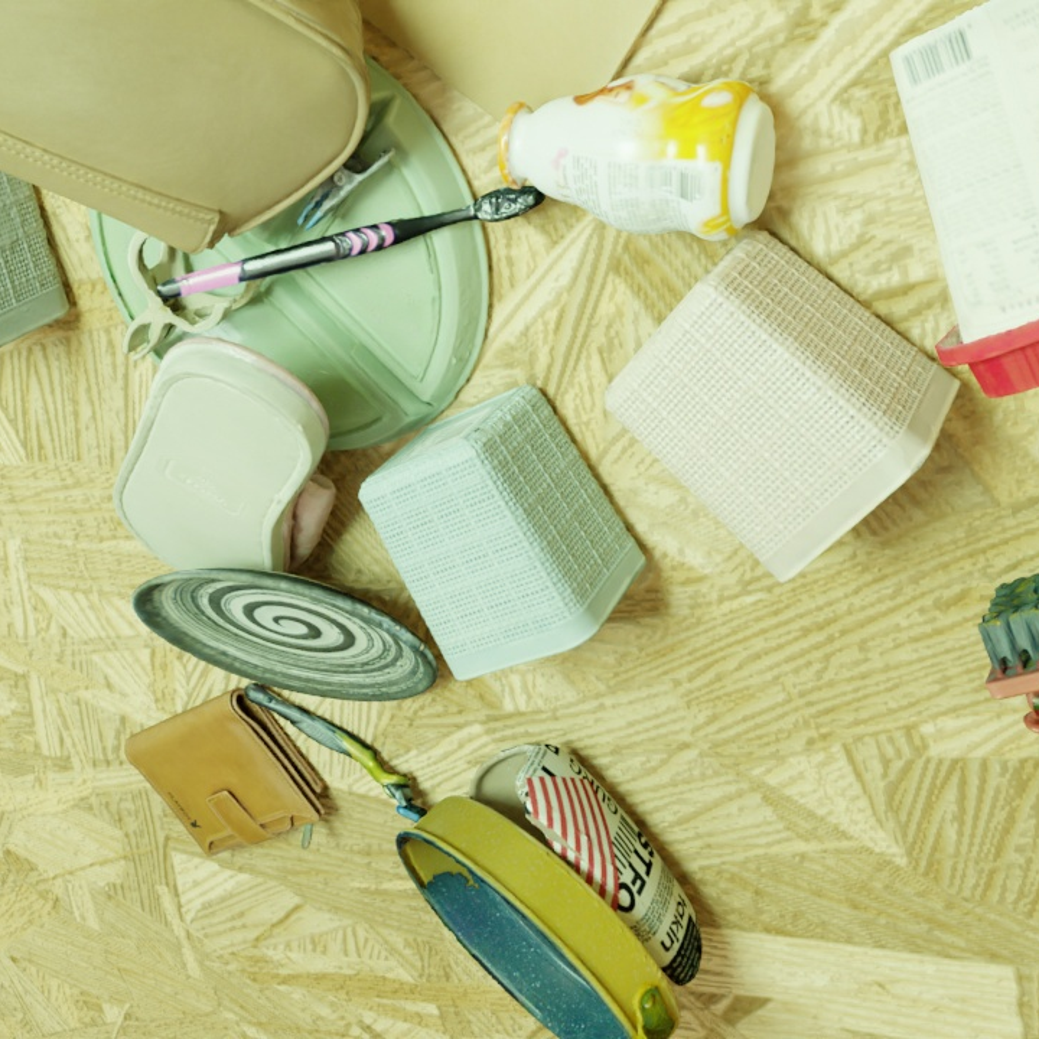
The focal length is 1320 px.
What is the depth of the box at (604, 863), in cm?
76.9
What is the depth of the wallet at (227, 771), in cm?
90.6
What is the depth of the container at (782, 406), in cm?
55.8
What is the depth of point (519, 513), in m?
0.613
